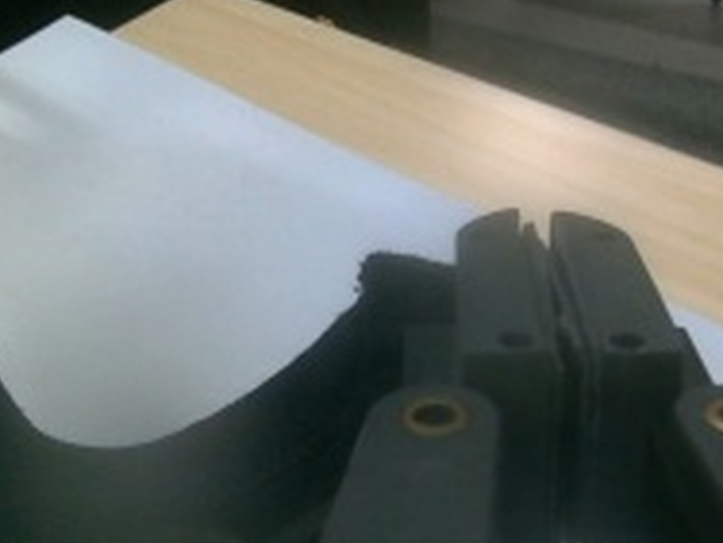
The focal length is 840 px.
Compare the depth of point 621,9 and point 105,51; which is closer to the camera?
It's point 105,51.
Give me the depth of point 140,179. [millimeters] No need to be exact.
Point 140,179 sits about 422 mm away.
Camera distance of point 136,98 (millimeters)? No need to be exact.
The camera is 477 mm from point 136,98.
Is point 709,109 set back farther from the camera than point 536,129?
yes
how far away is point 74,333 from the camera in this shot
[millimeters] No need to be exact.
356 mm from the camera.
